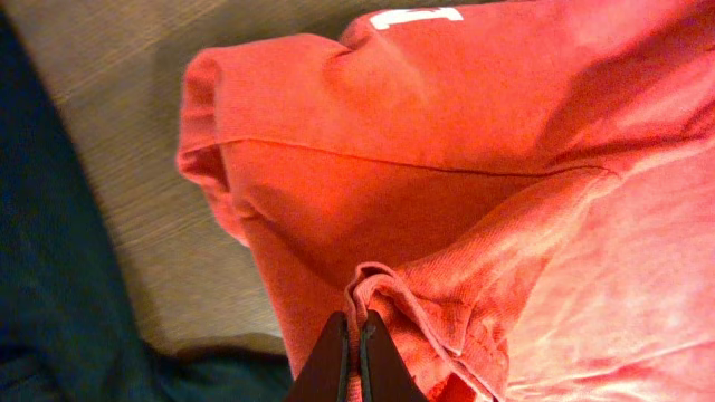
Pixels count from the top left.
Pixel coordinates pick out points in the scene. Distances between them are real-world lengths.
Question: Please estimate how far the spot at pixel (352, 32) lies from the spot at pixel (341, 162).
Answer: 6.7 centimetres

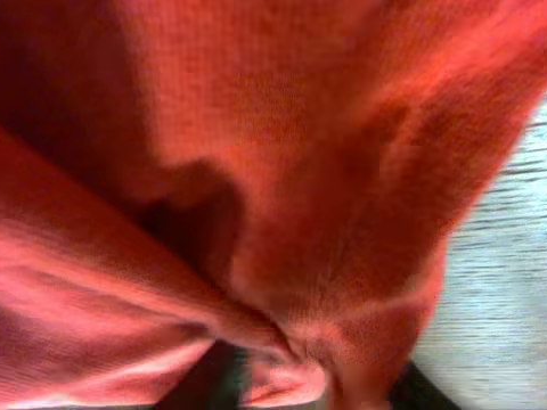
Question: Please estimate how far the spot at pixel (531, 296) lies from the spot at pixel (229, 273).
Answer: 6.9 centimetres

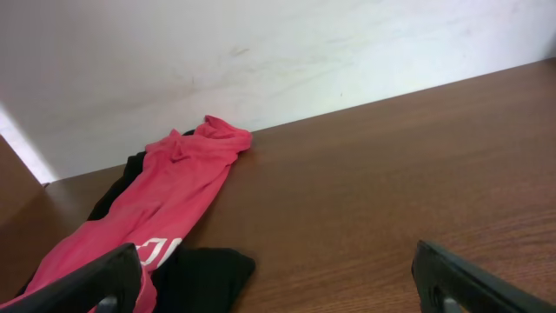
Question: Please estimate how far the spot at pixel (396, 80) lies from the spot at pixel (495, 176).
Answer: 31.8 centimetres

